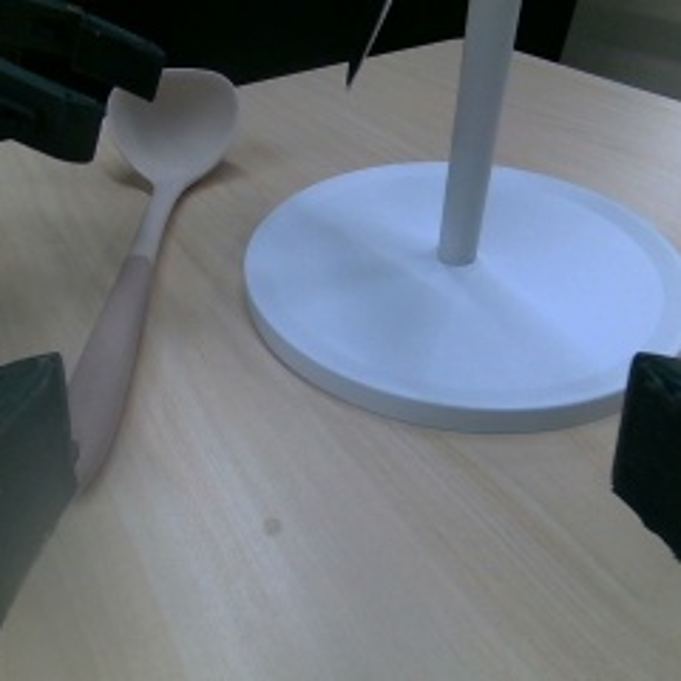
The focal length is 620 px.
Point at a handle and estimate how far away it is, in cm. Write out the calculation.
Position in the image: (100, 378)
Edges: (76, 364), (129, 377)
Span in pixels = √((129 − 76)² + (377 − 364)²) = 55 px
Physical span ≈ 2.2 cm
Distance = focal length × physical span ÷ span in pixels = 620 × 2.2 ÷ 55 = 24.8 cm
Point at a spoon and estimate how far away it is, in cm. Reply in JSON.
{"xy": [171, 131], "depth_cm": 39.9}
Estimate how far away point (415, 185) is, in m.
0.357
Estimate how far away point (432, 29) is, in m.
0.942
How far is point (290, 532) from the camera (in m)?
0.201
